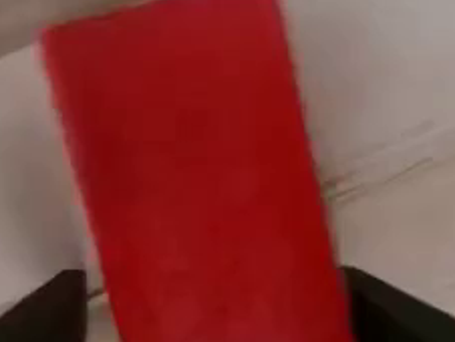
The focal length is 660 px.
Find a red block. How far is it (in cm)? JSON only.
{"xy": [204, 224], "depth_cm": 8.1}
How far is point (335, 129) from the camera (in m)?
0.11
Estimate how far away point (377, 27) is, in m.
0.11
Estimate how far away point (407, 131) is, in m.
0.11
